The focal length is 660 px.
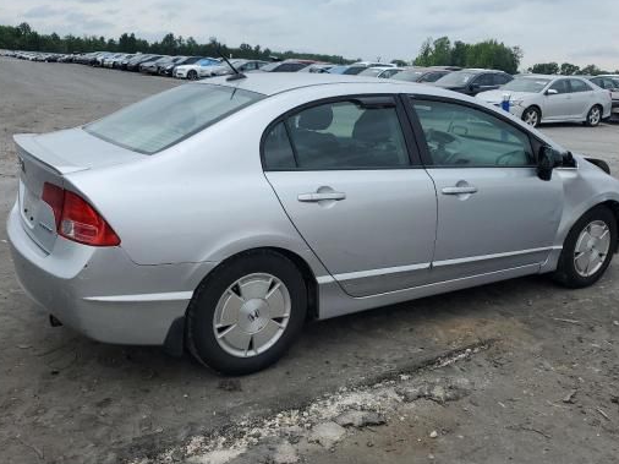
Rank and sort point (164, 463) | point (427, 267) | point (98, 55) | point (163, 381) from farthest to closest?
point (98, 55) → point (427, 267) → point (163, 381) → point (164, 463)

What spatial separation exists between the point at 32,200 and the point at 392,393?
214 cm

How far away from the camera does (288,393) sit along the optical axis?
11.1 ft

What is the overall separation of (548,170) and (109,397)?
319 cm

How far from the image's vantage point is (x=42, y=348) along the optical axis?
3718mm

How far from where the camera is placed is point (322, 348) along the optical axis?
3934 mm

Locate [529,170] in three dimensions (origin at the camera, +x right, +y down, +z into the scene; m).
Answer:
(1.51, -0.42, 4.58)

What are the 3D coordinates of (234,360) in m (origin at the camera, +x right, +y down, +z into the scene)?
(-0.39, 0.66, 3.43)

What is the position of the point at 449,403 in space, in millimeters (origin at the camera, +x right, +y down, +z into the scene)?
(709, 867, 3386)

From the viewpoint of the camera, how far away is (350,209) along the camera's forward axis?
3.62 meters

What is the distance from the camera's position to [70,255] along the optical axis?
3.04 meters

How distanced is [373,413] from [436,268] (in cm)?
119

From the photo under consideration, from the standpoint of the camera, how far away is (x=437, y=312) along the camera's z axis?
455cm

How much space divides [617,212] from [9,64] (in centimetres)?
5643

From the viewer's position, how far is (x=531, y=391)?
3.56 m

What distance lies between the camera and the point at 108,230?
296 centimetres

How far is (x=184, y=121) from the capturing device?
362 centimetres

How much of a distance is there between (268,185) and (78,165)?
928mm

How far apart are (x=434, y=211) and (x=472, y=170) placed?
48 centimetres

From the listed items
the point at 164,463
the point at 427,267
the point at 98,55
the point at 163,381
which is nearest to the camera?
the point at 164,463

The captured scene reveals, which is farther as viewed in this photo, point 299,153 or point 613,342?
point 613,342

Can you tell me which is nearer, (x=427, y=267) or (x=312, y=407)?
(x=312, y=407)
